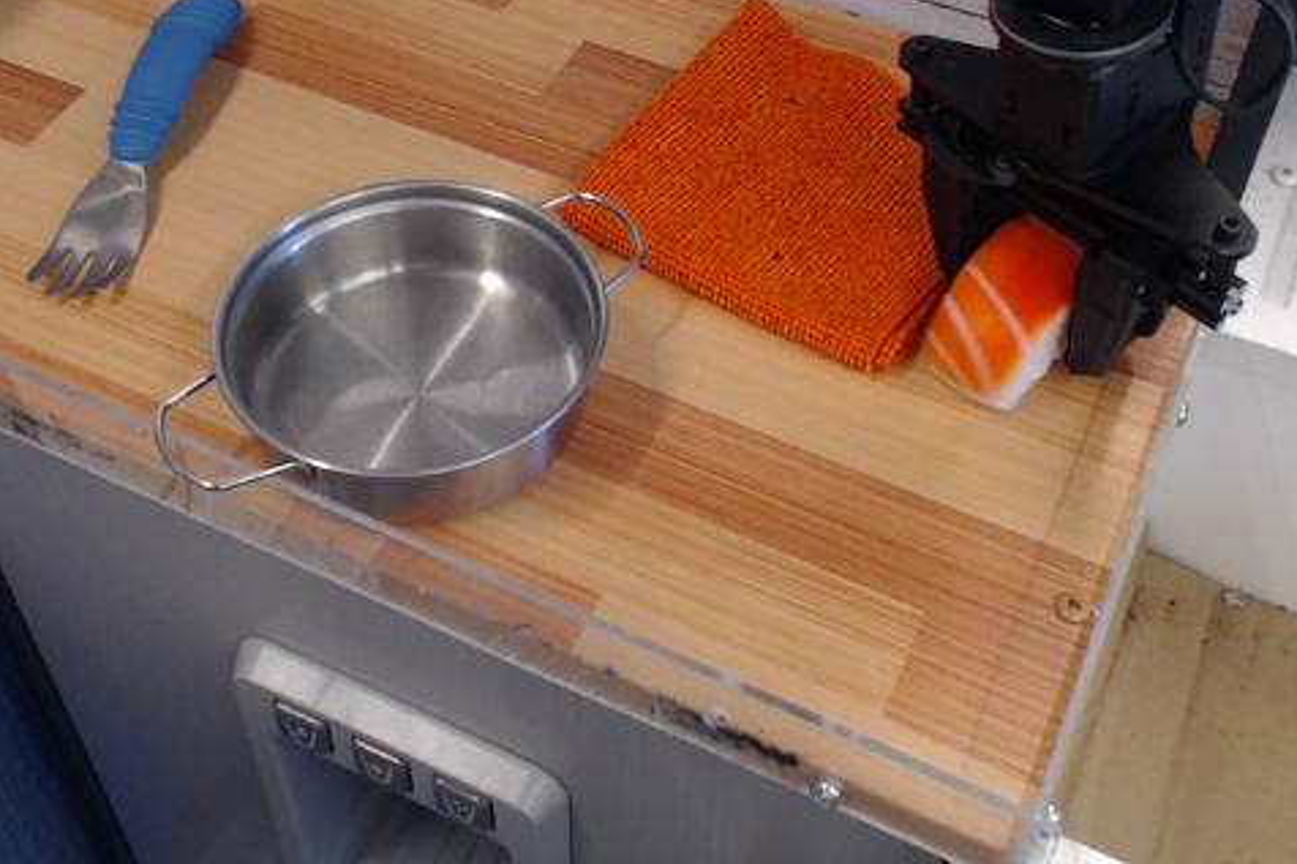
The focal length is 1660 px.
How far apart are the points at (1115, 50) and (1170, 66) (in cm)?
3.7
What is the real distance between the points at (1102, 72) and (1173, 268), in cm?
5.7
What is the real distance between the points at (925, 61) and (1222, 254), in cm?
9.2
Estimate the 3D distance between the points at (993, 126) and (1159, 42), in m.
0.05
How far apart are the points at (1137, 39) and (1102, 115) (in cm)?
2.5
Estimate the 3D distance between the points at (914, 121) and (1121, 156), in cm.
6.4
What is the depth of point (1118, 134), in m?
0.39
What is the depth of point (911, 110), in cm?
44.0
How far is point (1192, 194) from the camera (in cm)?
38.2
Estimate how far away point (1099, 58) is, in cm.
35.7
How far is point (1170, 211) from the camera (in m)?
0.38
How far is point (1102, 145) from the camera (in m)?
0.38
